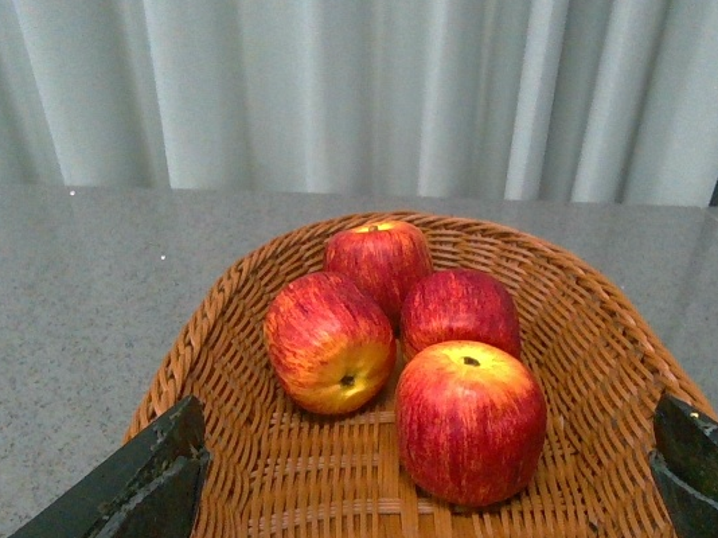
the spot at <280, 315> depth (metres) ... 0.275
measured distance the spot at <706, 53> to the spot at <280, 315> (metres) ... 0.543
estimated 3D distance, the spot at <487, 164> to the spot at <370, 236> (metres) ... 0.361
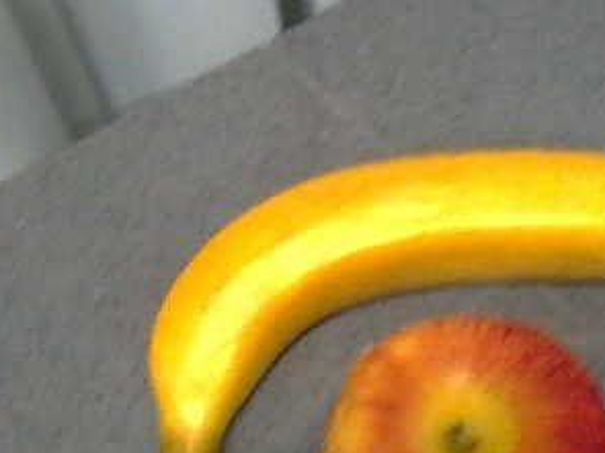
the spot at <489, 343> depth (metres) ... 0.185
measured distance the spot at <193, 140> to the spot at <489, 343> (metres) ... 0.189
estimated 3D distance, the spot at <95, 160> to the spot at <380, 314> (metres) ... 0.143
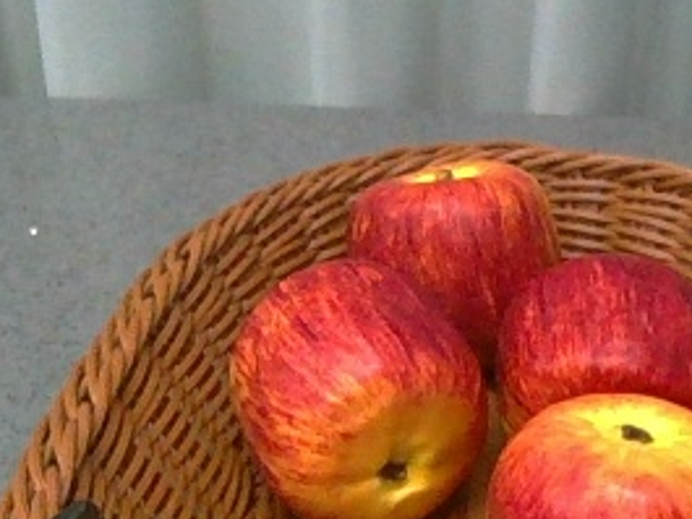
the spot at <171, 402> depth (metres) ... 0.297
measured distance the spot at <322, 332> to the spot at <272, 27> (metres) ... 0.419
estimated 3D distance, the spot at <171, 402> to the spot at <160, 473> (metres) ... 0.024
